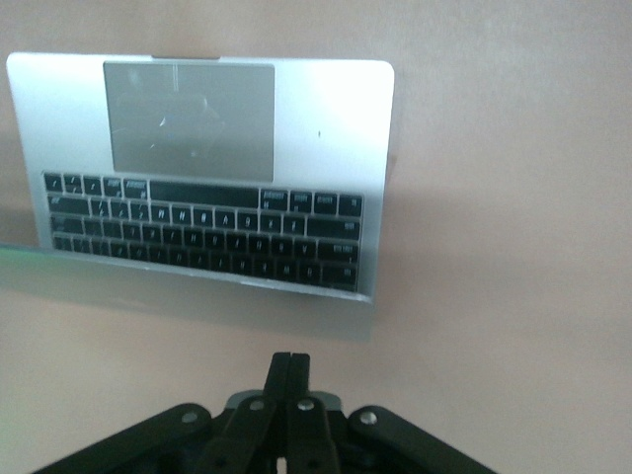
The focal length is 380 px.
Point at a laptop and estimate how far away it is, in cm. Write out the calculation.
Pixel: (235, 170)
Edges: (182, 274), (201, 59)
Apparent size = √((201 − 182)² + (274 − 59)²) = 216 px
Real size ≈ 16.8 cm
Distance = focal length × real size / apparent size = 380 × 16.8 / 216 = 29.6 cm
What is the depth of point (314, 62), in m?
0.26
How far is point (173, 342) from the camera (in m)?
0.35
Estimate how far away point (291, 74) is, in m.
0.27
